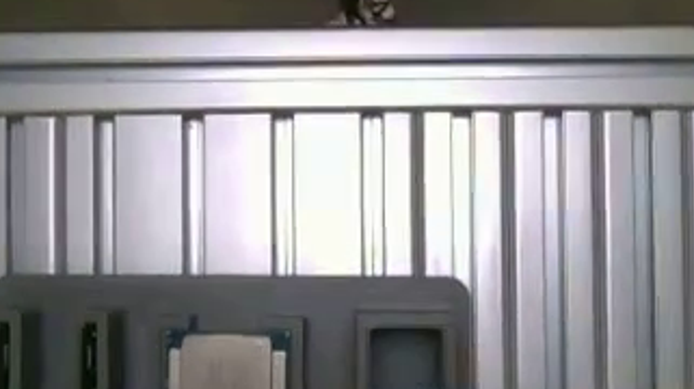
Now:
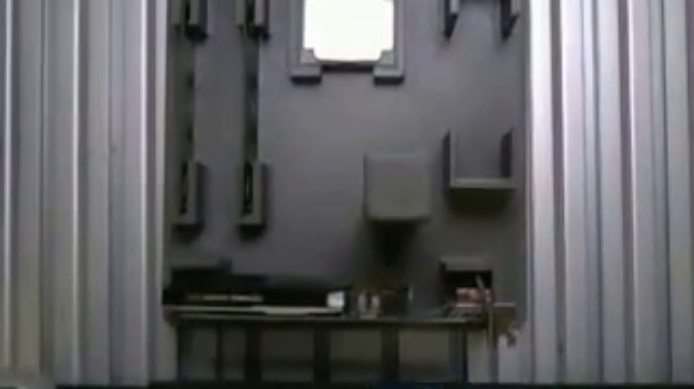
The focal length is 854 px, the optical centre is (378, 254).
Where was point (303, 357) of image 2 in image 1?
out of view
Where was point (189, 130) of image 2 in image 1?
out of view
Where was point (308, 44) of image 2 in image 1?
out of view
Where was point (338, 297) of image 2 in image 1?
out of view
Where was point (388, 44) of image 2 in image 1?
out of view
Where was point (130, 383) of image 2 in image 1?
out of view
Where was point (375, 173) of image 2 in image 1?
out of view
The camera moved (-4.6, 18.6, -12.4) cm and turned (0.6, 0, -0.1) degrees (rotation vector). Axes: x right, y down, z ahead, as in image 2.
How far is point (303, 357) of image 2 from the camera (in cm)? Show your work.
Match in image 1: out of view, so can't triangulate
Depth by eye: about 48.5 cm
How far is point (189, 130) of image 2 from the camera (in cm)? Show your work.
Match in image 1: out of view, so can't triangulate
Depth by eye: about 47.6 cm
